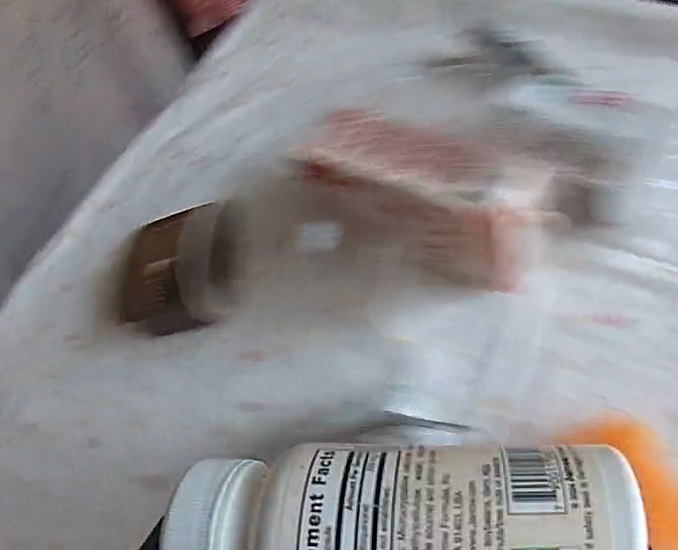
[request] What's the front-to-back distance from point [420, 395] to point [267, 331], relative to the camera, in cm?
[reply] 4.4 cm.
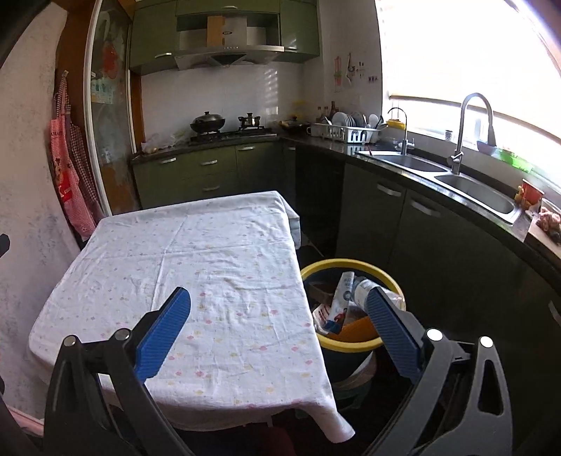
[request] What's the front-to-back distance from point [249, 231] to point [223, 169], relative to the camera, in cm?
[reply] 115.4 cm.
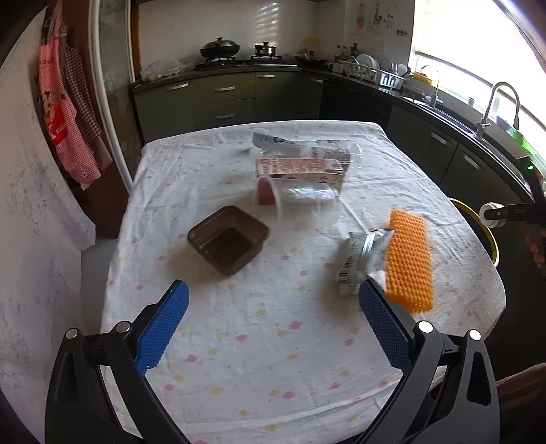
[request] What's the front-to-back distance from point [191, 347] to point [212, 102], relative to the camera, in cm?
[reply] 110.6 cm.
